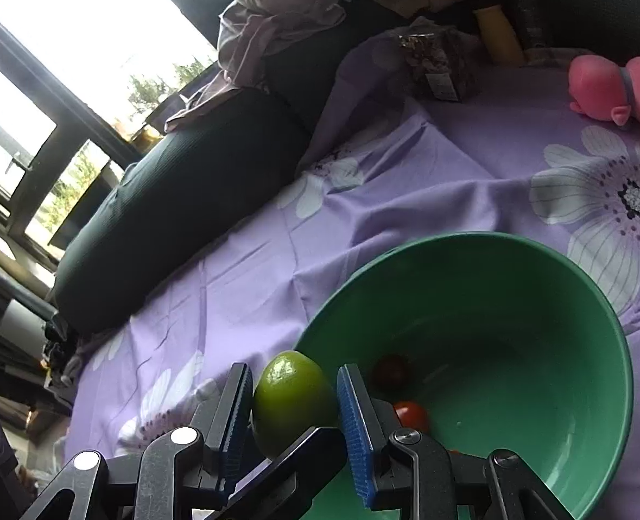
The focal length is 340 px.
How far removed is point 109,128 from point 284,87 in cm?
87.9

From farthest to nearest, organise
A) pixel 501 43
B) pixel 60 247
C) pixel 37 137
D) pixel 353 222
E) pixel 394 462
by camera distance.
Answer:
pixel 60 247
pixel 37 137
pixel 501 43
pixel 353 222
pixel 394 462

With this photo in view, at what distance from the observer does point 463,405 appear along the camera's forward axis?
199 millimetres

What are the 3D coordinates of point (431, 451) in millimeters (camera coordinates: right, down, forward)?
(28, 46, 69)

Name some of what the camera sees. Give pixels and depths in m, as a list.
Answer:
- bowl (460, 238): 0.199 m
- fruit (292, 404): 0.103 m

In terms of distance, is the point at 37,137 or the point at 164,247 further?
the point at 37,137

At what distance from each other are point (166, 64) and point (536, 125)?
1264 mm

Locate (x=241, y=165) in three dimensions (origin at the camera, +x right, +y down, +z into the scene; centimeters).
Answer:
(-14.0, -17.2, 57.9)

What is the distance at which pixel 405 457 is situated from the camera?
69 mm

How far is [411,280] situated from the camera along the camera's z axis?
0.228 meters

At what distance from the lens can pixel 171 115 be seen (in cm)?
117.8

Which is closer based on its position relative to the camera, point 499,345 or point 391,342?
point 499,345

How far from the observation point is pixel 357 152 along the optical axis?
0.486 meters

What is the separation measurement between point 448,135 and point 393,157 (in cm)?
8.4

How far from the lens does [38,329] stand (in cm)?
95.9

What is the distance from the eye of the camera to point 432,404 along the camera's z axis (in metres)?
0.211

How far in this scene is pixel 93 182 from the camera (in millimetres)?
1143

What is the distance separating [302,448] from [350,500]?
139 millimetres
